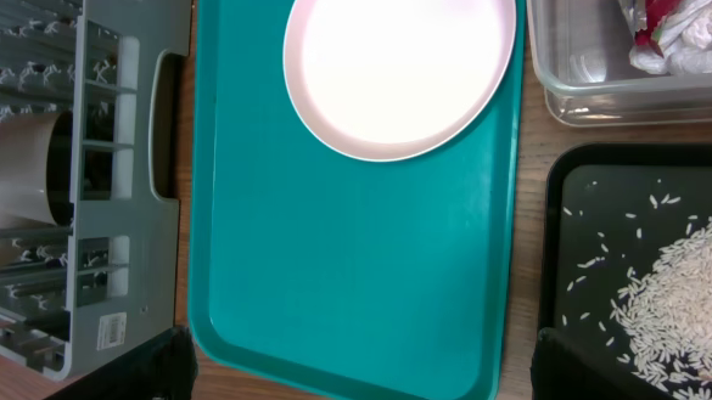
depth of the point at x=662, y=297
The point at x=662, y=297 is at a depth of 0.241 meters.
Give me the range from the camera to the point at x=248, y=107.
Seen from the camera, the point at x=248, y=107 lies at a depth of 0.385 meters.
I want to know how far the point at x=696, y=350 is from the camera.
The range from the camera to the point at x=696, y=350 is 0.233 meters.
